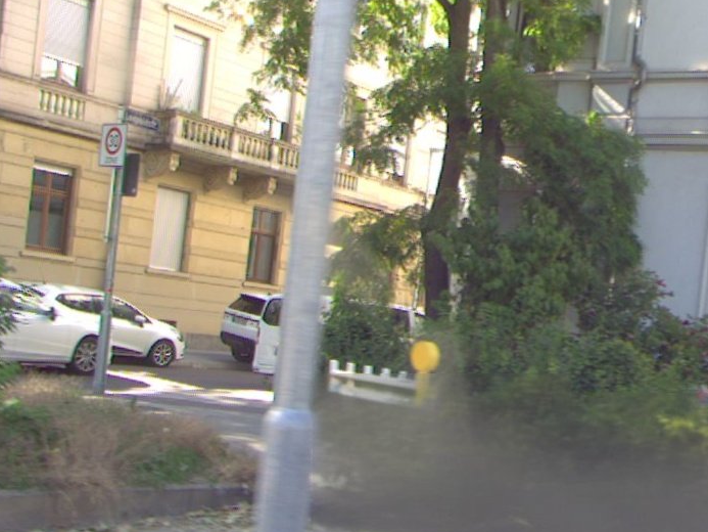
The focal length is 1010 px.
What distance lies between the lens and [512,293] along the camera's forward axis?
12.6 m

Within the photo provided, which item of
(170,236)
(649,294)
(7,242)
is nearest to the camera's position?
(649,294)

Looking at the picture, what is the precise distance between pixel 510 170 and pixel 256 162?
15.8m

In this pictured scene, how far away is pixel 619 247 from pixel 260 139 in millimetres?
16583

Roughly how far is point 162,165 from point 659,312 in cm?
1744

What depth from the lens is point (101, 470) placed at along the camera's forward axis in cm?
697

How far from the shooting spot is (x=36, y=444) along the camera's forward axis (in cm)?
694

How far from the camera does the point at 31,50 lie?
2551 centimetres

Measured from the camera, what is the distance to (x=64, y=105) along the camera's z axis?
26098 mm

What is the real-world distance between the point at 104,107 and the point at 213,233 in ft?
13.4

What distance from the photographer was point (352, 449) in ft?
24.9

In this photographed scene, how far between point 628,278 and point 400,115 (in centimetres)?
388

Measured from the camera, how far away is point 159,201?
2772 centimetres

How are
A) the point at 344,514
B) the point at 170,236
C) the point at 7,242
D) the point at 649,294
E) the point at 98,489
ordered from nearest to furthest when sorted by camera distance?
the point at 98,489, the point at 344,514, the point at 649,294, the point at 7,242, the point at 170,236

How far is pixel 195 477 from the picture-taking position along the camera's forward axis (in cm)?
771

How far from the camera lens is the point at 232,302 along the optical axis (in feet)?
95.5

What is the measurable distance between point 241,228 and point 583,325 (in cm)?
1791

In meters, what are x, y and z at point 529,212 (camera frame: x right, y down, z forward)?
(2.29, -0.68, 13.09)

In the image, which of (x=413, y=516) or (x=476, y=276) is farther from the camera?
(x=476, y=276)

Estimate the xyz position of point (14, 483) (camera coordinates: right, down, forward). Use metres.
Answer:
(-2.00, 1.27, 6.50)

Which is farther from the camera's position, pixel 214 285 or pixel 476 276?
pixel 214 285

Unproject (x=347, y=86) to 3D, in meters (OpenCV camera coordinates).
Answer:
(0.00, -0.51, 3.13)

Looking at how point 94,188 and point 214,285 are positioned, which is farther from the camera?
point 214,285
